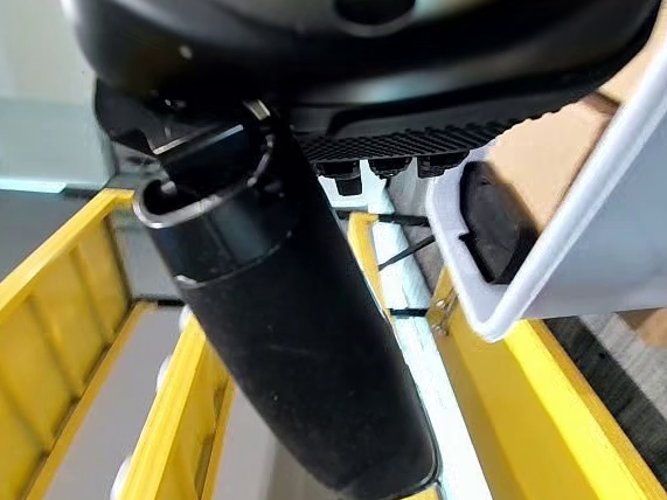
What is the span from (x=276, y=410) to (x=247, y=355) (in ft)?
0.048

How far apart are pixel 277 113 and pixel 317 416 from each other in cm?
6.0

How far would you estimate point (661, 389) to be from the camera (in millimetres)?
674

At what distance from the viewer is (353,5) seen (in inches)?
1.71

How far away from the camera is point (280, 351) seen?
0.221ft

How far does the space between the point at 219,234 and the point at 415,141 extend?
0.047 metres

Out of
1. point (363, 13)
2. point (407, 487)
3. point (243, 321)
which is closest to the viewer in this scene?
point (363, 13)

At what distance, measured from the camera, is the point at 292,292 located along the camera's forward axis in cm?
6.3

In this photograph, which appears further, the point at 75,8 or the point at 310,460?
the point at 310,460

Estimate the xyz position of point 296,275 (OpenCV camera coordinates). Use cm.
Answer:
(-0.7, 0.5, 6.3)

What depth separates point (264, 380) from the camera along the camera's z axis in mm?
70

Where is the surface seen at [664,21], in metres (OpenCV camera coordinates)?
(0.356, -0.246, 0.357)

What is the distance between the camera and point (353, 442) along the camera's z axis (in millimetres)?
77

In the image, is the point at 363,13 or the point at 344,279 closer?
the point at 363,13

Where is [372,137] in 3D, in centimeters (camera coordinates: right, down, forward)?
(0.8, -2.4, 7.4)

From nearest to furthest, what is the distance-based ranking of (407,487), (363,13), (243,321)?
(363,13), (243,321), (407,487)

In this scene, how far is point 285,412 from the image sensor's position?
0.240 feet

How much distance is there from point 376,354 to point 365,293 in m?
0.013

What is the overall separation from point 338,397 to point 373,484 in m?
0.031

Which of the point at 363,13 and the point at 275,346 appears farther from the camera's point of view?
the point at 275,346

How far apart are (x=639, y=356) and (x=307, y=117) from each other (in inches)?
38.46

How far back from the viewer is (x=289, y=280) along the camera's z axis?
63 millimetres

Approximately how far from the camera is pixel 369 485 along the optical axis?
0.279ft
